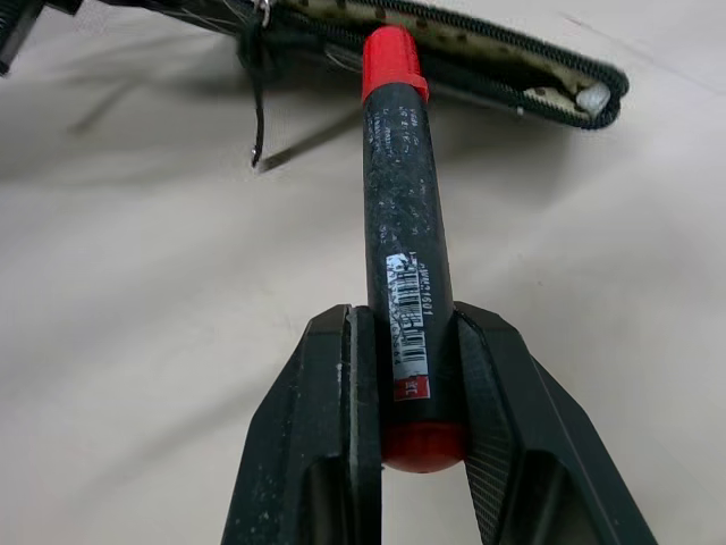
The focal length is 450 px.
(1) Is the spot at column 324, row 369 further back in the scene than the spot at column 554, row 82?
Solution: no
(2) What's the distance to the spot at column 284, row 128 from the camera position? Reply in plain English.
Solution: The spot at column 284, row 128 lies at roughly 23.7 centimetres from the camera.
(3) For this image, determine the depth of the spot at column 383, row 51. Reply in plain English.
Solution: From the viewpoint of this photo, the spot at column 383, row 51 is 13.4 centimetres away.
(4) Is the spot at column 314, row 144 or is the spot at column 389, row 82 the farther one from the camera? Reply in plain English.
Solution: Depth comparison of the spot at column 314, row 144 and the spot at column 389, row 82: the farther is the spot at column 314, row 144.
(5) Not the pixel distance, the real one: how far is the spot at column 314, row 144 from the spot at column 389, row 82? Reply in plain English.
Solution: The distance of the spot at column 314, row 144 from the spot at column 389, row 82 is about 11.3 centimetres.
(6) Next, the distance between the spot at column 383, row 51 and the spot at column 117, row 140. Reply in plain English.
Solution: distance from the spot at column 383, row 51 to the spot at column 117, row 140 is roughly 17.9 centimetres
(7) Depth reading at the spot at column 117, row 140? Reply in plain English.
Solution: The depth of the spot at column 117, row 140 is 24.5 centimetres.
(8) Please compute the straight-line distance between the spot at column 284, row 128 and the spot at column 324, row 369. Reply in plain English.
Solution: The real-world distance between the spot at column 284, row 128 and the spot at column 324, row 369 is approximately 19.6 centimetres.
